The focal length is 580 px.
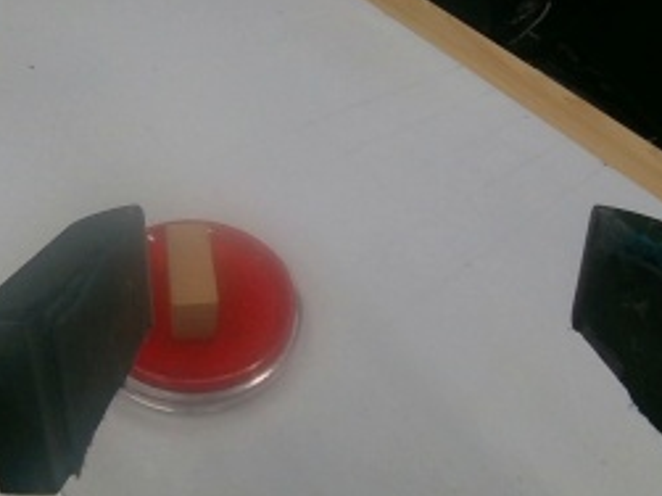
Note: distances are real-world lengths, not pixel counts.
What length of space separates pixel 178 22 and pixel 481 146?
0.210 m

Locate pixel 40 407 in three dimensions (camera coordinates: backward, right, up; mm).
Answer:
(-64, -32, -18)

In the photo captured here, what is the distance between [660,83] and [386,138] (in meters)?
1.622

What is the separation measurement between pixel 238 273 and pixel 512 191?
0.176 meters

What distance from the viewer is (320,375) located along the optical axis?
220 mm

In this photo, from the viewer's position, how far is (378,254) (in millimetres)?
269

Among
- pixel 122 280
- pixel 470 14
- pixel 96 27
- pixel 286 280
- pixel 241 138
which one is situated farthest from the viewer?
pixel 470 14

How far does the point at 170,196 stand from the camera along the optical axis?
0.263m

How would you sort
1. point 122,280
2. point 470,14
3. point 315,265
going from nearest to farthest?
point 122,280
point 315,265
point 470,14

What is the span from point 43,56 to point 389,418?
26.6cm

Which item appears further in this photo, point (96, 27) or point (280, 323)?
point (96, 27)

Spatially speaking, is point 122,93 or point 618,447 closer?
point 618,447

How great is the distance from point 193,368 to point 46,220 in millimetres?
100

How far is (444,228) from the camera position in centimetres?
29.1

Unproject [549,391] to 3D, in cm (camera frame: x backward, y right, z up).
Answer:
(-24.0, 9.0, -5.9)

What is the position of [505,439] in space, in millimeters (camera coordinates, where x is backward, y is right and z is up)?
(-220, 65, -72)

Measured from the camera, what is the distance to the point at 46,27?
1.076 ft

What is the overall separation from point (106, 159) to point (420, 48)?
247 millimetres

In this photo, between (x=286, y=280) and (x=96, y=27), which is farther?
(x=96, y=27)

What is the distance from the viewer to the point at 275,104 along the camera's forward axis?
33.0cm

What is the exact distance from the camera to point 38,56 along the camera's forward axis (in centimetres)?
30.9

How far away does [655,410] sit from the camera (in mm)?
82

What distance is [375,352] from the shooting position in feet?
0.764
